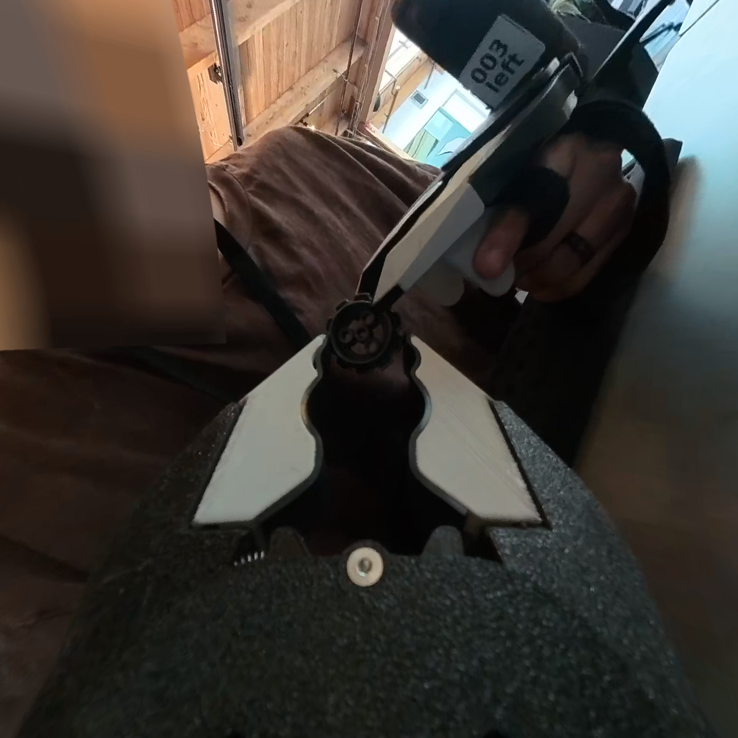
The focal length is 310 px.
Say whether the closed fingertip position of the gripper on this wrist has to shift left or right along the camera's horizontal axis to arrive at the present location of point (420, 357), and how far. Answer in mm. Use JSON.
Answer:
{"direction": "right", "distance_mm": 20}

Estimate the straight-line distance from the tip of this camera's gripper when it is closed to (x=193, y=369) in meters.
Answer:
0.153

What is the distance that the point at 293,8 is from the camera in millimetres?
3393

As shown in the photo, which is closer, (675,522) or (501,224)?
(675,522)

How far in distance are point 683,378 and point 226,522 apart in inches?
7.71

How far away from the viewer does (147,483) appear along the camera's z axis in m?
0.203

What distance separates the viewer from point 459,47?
0.550 ft

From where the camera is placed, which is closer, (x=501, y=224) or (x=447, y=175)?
(x=501, y=224)

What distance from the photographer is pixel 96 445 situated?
20.2cm

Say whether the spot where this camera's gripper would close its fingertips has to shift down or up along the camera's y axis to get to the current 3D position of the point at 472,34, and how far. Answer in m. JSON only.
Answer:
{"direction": "up", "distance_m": 0.159}

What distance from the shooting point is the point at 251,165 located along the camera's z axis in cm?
31.1

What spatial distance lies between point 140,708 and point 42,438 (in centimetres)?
23.7

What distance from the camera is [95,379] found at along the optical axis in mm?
214

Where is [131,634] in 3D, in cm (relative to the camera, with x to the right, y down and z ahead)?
(-3.6, 4.0, 4.7)

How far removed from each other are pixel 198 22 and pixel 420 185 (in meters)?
4.043

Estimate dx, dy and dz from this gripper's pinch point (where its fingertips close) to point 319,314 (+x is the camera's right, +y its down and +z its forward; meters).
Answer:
(-0.043, -0.034, 0.125)

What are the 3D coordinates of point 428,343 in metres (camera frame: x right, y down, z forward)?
(0.058, -0.026, 0.305)

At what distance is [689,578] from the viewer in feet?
0.338

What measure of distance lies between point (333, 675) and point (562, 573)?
41 mm

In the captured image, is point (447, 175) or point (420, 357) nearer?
point (420, 357)

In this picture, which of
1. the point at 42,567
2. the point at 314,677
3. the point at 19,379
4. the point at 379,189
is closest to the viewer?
the point at 314,677

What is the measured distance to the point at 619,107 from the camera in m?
0.157

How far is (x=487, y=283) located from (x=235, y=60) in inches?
154.56

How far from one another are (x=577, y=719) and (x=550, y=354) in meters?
0.206

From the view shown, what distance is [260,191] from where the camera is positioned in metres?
0.302

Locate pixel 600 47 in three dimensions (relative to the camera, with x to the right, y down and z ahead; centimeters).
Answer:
(75.7, -105.0, 101.1)

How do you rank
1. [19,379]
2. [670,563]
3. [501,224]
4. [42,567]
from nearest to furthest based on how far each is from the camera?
[670,563]
[501,224]
[42,567]
[19,379]
